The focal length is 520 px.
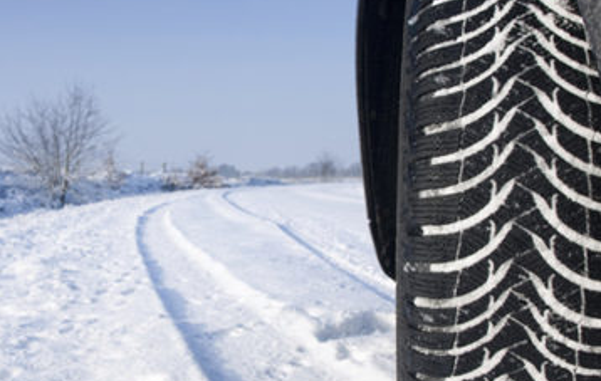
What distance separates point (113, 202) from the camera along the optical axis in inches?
439

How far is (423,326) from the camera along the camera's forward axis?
0.93 m

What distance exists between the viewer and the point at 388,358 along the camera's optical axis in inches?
68.0

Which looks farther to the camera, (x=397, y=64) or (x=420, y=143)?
(x=397, y=64)

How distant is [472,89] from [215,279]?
2308mm

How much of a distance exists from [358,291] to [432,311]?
1839 millimetres

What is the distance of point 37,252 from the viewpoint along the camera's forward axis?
4.01m

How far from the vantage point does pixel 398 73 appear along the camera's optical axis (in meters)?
1.51

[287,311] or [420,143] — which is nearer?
[420,143]

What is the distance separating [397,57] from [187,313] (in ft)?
4.68

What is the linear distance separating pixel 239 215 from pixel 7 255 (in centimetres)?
361

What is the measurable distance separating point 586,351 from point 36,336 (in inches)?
73.6

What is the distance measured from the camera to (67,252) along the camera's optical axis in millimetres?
3972

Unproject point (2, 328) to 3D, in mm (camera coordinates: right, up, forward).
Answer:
(-1287, -595, 2042)

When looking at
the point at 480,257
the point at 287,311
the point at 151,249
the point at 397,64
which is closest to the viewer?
the point at 480,257

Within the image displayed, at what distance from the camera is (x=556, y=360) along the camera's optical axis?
3.02 feet

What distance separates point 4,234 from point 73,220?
1416 mm

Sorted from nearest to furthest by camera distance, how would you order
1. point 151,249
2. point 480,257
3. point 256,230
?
point 480,257 < point 151,249 < point 256,230

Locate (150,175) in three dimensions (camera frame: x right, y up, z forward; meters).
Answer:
(-9.95, 0.99, 33.00)

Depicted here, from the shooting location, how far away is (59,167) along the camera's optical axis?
21.1 metres

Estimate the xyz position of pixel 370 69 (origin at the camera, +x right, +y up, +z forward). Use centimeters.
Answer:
(18, 33, 148)

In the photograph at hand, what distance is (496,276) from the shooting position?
2.98ft

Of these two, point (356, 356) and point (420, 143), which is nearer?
point (420, 143)
